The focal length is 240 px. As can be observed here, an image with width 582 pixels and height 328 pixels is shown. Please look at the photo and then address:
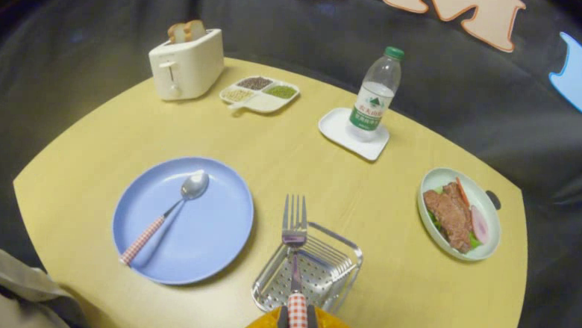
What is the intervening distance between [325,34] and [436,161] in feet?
1.69

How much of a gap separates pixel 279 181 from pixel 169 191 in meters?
0.18

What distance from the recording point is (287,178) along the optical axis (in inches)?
15.85

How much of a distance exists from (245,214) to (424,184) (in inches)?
12.84

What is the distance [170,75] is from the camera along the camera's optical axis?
18.61 inches

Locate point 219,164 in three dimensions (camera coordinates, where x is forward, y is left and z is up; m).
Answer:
(0.368, 0.110, 0.002)

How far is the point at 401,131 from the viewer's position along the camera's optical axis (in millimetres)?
545

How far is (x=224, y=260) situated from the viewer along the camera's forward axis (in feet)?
0.88

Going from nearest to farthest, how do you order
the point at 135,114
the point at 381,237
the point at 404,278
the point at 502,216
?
the point at 404,278, the point at 381,237, the point at 502,216, the point at 135,114

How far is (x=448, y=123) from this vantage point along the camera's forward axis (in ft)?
2.00

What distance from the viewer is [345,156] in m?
0.45

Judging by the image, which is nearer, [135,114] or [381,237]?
[381,237]

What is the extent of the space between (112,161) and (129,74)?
2.022 ft

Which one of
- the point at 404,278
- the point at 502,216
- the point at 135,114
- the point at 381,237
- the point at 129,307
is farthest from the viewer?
the point at 135,114

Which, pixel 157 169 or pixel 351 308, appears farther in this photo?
pixel 157 169

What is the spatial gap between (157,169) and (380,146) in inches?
16.48

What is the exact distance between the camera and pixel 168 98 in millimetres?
533

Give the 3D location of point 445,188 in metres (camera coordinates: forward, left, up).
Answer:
(0.393, -0.290, -0.039)

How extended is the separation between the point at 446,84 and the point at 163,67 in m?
0.69

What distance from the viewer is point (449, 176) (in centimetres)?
42.8

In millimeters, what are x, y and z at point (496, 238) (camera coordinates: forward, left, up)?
(320, -390, -134)

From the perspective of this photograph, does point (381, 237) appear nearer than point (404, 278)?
No

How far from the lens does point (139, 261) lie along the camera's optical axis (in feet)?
0.85
